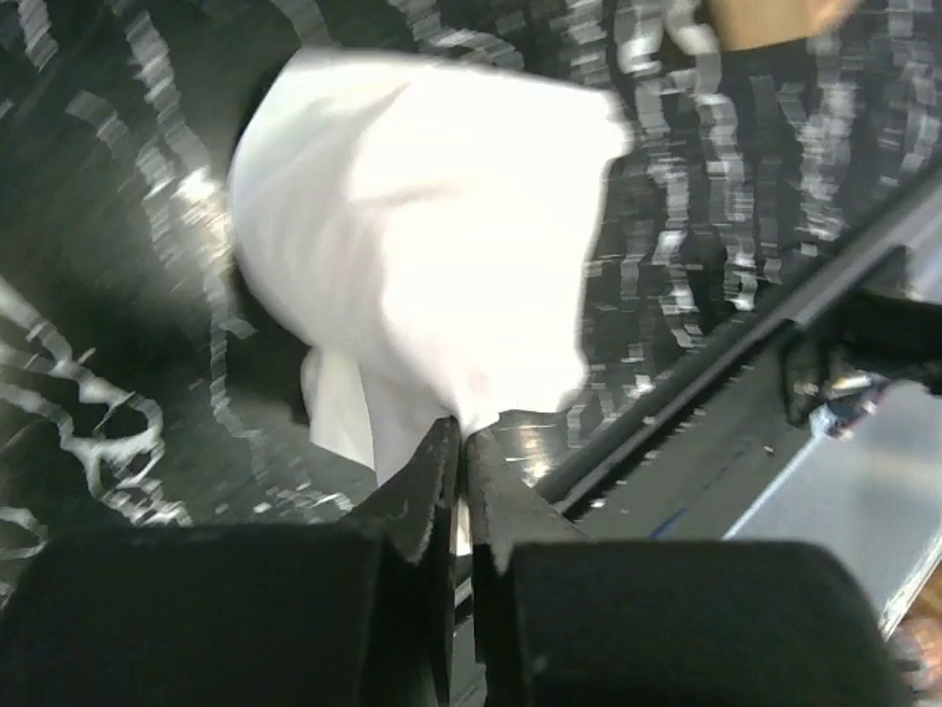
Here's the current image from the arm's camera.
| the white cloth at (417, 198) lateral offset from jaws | 1.9 centimetres left |
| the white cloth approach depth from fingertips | 9.8 centimetres |
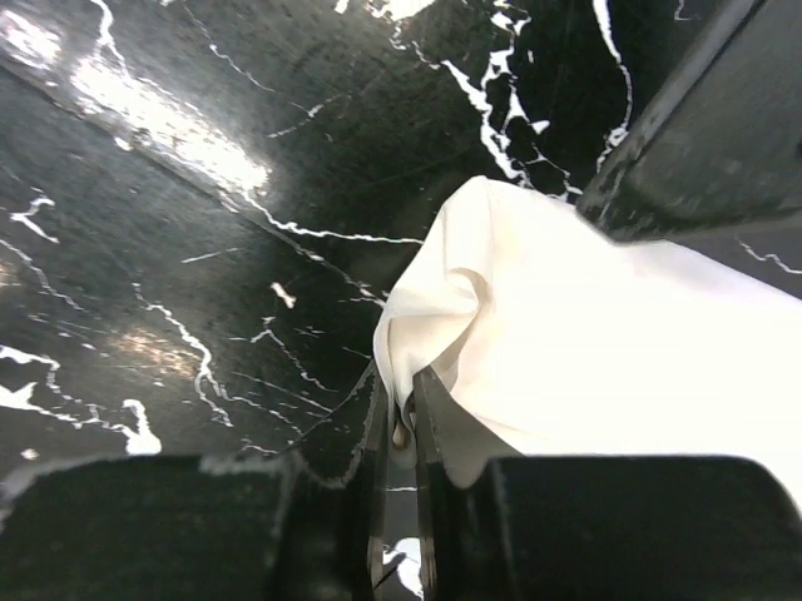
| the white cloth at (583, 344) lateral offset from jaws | 5.9 centimetres right |
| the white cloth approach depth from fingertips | 1.1 centimetres |
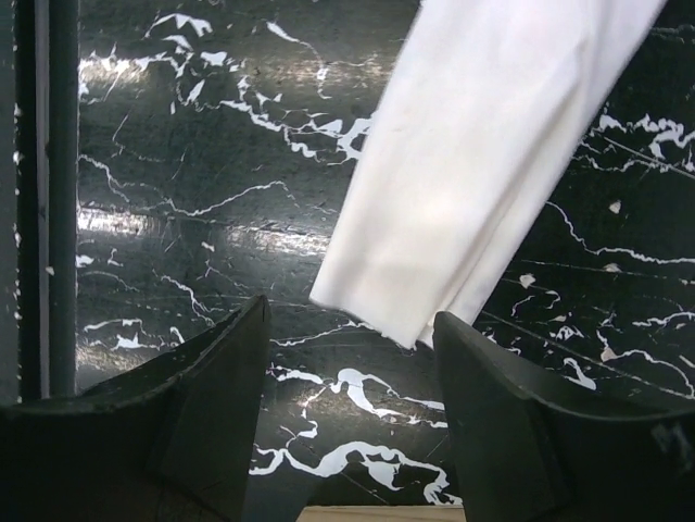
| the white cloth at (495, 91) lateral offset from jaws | 6.3 centimetres right |
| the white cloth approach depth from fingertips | 9.0 centimetres |
